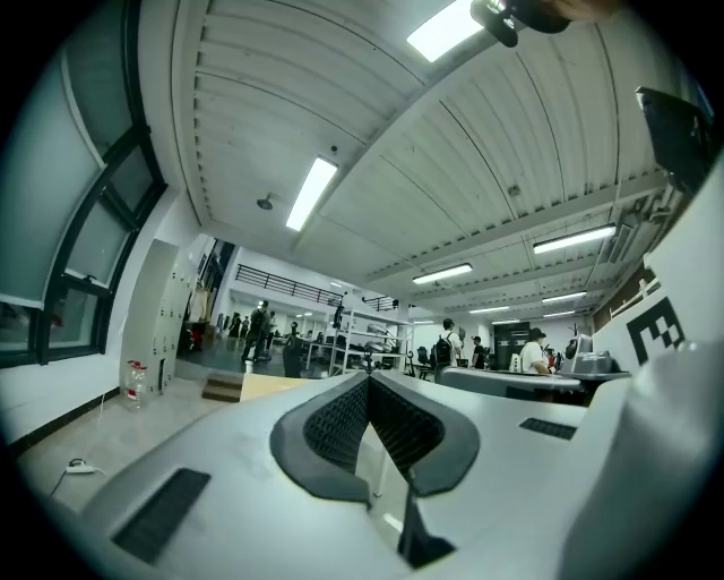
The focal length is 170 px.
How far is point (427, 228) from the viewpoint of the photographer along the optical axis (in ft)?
7.57

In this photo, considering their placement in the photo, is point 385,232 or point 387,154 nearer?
point 387,154

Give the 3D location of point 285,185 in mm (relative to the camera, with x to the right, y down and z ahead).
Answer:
(-973, -1277, 1784)

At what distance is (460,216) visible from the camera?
197.3cm

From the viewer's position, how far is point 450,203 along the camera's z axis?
5.906 feet

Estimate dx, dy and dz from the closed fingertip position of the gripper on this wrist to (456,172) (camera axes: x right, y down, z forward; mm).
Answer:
(895, -1229, 1292)

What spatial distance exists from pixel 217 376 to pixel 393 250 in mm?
3789

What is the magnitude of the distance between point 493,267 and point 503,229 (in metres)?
1.39

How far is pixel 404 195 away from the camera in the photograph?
71.50 inches

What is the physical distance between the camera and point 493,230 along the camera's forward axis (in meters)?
2.00

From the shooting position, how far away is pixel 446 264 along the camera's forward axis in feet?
10.51

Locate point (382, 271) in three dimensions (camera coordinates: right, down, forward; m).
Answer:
(0.382, -0.427, 3.815)

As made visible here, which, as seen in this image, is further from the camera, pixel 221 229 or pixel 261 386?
pixel 221 229

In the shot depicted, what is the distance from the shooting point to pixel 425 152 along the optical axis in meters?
1.27

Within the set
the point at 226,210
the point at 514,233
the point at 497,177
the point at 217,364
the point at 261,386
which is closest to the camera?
the point at 261,386

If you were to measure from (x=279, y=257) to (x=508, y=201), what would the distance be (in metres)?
3.78

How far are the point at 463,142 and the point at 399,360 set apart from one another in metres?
4.52

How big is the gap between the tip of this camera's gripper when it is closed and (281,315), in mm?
5873

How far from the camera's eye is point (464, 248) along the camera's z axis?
2355mm

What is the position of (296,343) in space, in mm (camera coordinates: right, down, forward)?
(-825, 641, 1927)

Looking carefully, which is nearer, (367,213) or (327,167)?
(327,167)

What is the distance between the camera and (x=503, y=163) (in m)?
1.14

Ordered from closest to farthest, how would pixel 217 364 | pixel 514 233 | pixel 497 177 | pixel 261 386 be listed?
pixel 261 386 → pixel 497 177 → pixel 514 233 → pixel 217 364

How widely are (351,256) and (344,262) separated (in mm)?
313

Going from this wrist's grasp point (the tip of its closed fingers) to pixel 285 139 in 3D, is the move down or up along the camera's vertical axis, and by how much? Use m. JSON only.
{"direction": "up", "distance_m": 1.484}

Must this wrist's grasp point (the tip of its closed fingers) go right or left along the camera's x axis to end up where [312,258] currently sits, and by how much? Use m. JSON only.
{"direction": "left", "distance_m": 1.132}

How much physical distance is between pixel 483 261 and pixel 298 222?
3.19 m
